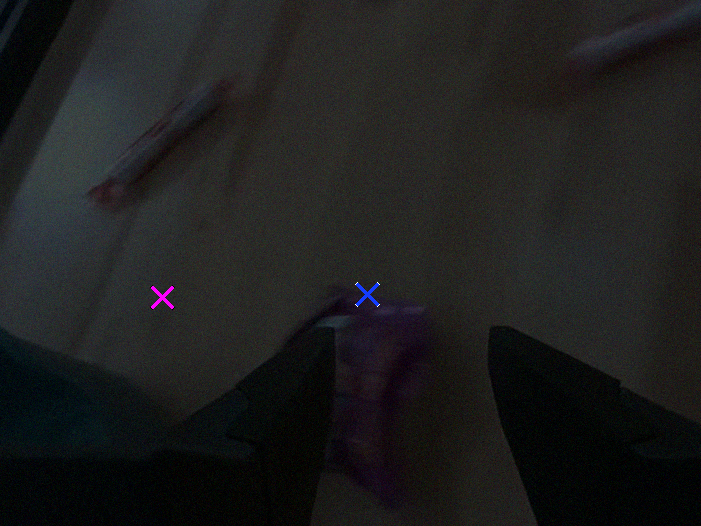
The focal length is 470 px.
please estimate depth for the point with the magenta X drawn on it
Depth: 21.4 centimeters.
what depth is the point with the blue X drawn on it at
Estimated at 19.4 centimeters.
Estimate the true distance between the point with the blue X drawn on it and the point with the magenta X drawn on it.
I get 9.3 centimeters.
